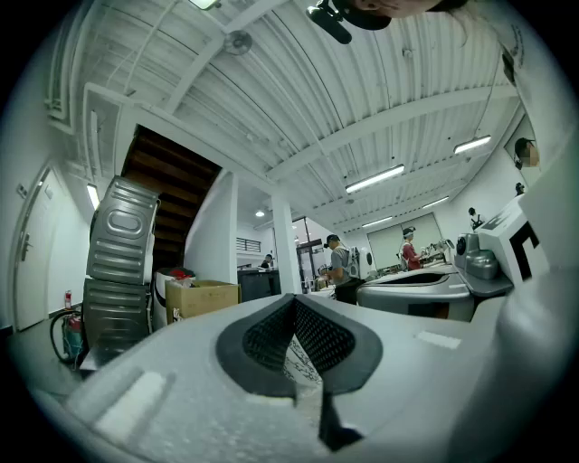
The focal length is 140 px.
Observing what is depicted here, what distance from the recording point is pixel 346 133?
1.483 meters

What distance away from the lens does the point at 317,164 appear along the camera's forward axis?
86.56 inches

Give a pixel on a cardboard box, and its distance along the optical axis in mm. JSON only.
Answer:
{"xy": [201, 297], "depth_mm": 842}

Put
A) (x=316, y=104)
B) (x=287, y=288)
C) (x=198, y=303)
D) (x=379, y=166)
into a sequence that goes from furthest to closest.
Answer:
(x=379, y=166)
(x=287, y=288)
(x=316, y=104)
(x=198, y=303)

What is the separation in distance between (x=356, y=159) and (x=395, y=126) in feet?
2.789

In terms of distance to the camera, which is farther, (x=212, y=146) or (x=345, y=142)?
(x=345, y=142)

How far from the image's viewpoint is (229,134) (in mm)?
1439

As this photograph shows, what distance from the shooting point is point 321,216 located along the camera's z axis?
406.9cm

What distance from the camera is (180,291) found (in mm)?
737

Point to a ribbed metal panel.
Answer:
(121, 262)

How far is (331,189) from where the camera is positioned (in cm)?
293.7

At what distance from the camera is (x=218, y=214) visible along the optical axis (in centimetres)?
174.8

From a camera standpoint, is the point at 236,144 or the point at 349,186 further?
the point at 349,186

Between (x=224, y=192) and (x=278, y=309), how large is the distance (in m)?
2.055

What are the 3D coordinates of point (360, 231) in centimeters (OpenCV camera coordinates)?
(251.3, 6.8, 471.7)

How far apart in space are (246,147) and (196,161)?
71.0 centimetres

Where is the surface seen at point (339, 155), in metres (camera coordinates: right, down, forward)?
(0.783, -1.242, 2.022)

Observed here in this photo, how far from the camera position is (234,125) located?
1.339 metres

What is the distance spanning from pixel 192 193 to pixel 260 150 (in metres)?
1.228
